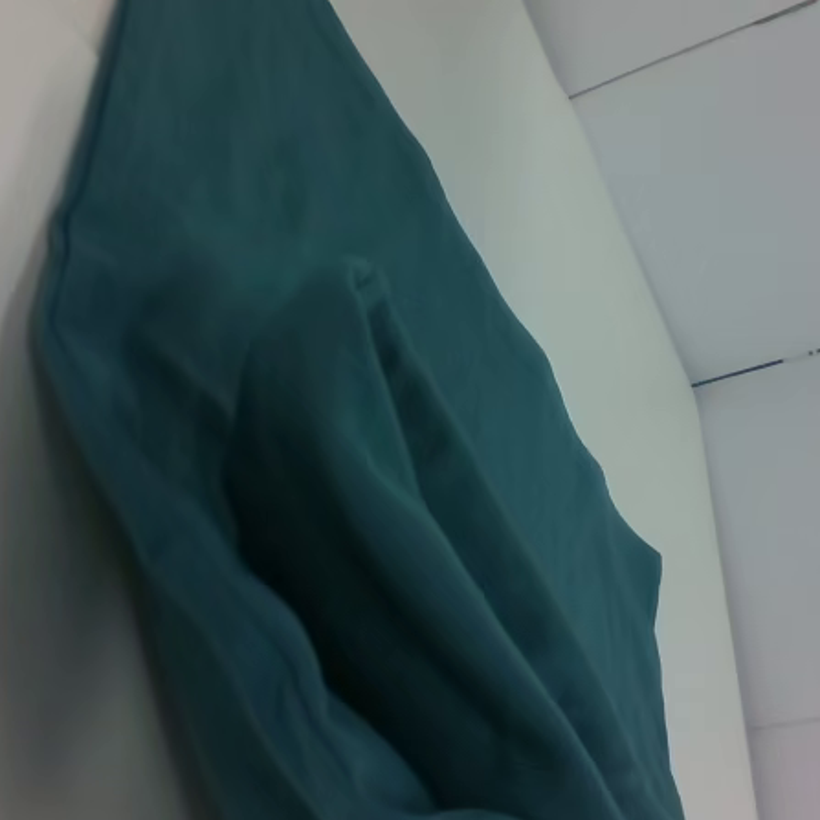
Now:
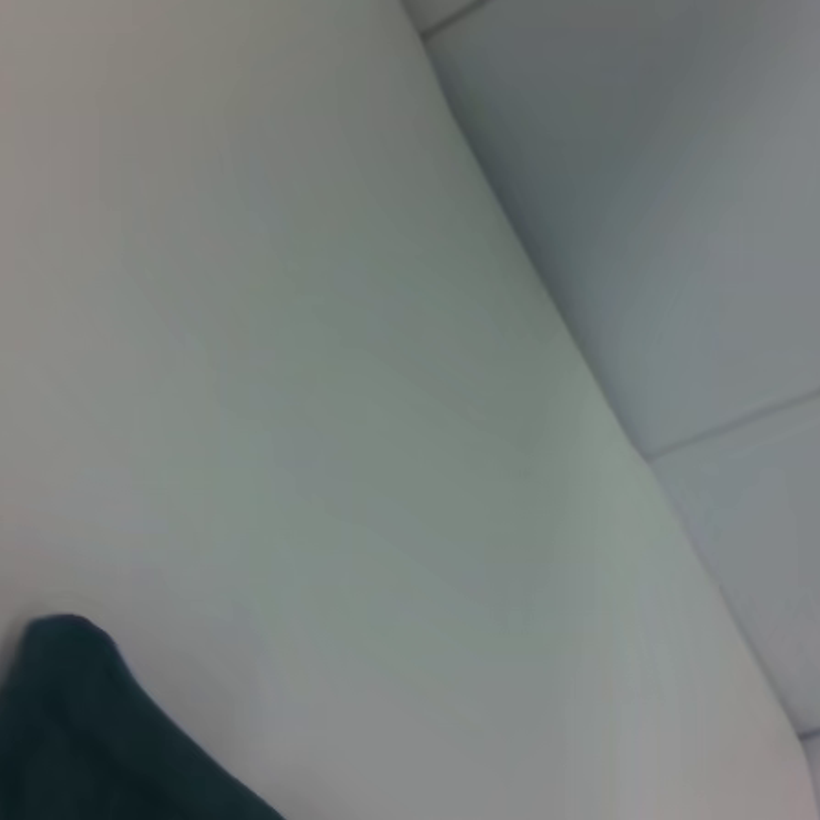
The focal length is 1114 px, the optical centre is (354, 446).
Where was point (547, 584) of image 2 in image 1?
[471, 197]
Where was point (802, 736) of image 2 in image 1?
[694, 384]
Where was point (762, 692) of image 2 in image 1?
[663, 341]
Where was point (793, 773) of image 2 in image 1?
[685, 415]
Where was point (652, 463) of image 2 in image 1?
[577, 104]
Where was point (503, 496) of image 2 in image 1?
[430, 101]
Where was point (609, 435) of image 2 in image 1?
[537, 68]
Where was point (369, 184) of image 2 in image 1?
out of view
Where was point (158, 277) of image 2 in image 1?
out of view
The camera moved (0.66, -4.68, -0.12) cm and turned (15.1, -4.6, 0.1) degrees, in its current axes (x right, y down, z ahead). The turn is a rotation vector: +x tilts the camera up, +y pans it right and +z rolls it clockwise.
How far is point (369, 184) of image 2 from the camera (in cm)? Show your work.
In image 1: out of view, so can't triangulate
Depth ≈ 57.8 cm
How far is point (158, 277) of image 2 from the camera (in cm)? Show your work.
In image 1: out of view, so can't triangulate
Depth ≈ 36.1 cm
